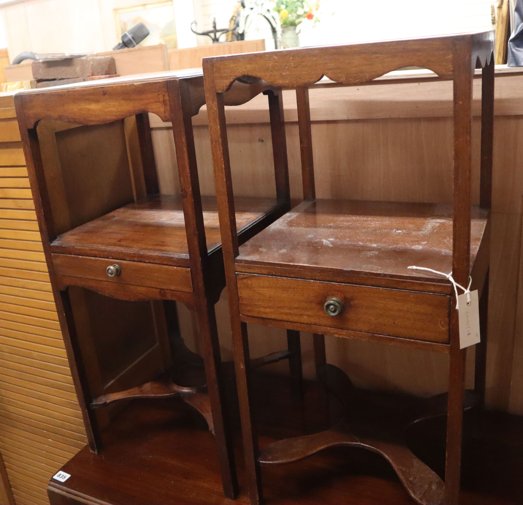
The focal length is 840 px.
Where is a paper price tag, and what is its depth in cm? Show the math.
Location: (468, 320)
Endpoints: (467, 346), (471, 291)
Size in the image = √((471 - 467)² + (346 - 291)²) = 55 px
Physical size ≈ 7.9 cm
Depth = focal length × physical size / size in the image = 840 × 7.9 / 55 = 120.7 cm
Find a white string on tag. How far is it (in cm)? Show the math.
Location: (451, 280)
Endpoints: (408, 266), (469, 294)
Size in the image = √((469 - 408)² + (294 - 266)²) = 67 px
Physical size ≈ 9.4 cm
Depth = focal length × physical size / size in the image = 840 × 9.4 / 67 = 117.9 cm
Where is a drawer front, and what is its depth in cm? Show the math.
Location: (354, 309)
Endpoints: (238, 291), (448, 320)
Size in the image = √((448 - 238)² + (320 - 291)²) = 212 px
Physical size ≈ 31.4 cm
Depth = focal length × physical size / size in the image = 840 × 31.4 / 212 = 124.4 cm
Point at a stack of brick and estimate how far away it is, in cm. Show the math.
Location: (72, 70)
Endpoints: (32, 73), (115, 66)
Size in the image = √((115 - 32)² + (73 - 66)²) = 83 px
Physical size ≈ 18.6 cm
Depth = focal length × physical size / size in the image = 840 × 18.6 / 83 = 188.2 cm
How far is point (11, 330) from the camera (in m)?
1.754
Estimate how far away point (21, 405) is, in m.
1.846
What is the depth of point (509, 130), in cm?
144.9
